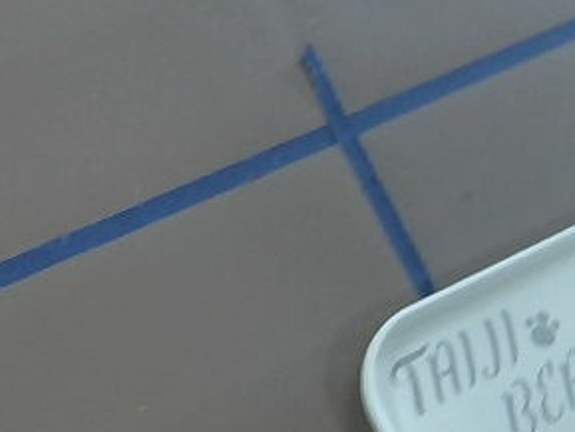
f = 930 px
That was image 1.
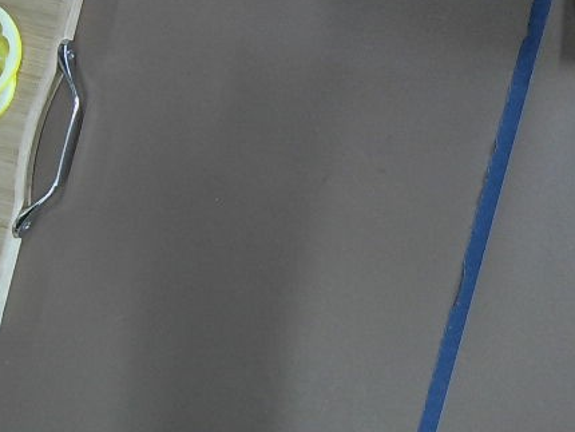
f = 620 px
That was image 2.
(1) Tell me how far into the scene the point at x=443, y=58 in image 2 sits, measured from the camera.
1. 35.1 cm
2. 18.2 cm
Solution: 1.
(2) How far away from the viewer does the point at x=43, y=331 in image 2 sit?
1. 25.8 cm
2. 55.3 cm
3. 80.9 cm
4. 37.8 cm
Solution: 4.
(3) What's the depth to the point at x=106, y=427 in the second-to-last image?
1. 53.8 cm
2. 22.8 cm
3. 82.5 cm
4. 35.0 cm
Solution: 4.
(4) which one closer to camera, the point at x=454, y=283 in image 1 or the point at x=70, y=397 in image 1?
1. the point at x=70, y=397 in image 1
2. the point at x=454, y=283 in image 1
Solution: 1.
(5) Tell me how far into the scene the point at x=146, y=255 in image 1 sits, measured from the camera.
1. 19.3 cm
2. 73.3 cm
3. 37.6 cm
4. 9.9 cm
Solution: 3.
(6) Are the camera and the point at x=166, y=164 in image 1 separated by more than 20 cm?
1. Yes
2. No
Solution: 1.
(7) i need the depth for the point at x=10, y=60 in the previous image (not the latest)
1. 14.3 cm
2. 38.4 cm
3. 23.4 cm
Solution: 2.
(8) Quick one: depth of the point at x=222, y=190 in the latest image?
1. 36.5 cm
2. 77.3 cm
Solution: 1.
